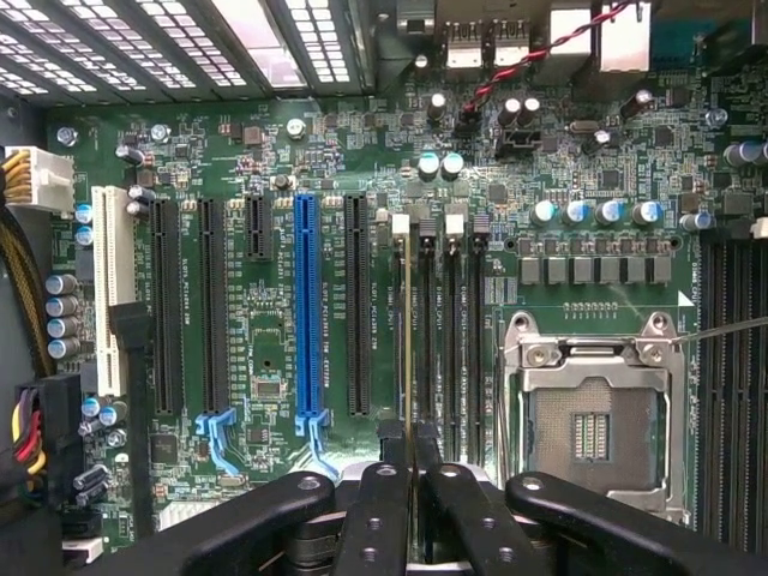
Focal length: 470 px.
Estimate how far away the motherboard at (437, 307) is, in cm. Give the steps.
Physical span ≈ 26.5 cm
Edge pixels: (79, 321), (701, 297)
Apparent span = √((701 − 79)² + (321 − 297)²) = 622 px
Distance = focal length × physical span / apparent span = 470 × 26.5 / 622 = 20.0 cm
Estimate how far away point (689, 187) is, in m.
0.190
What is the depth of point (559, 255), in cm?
19.3
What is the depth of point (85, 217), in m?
0.196
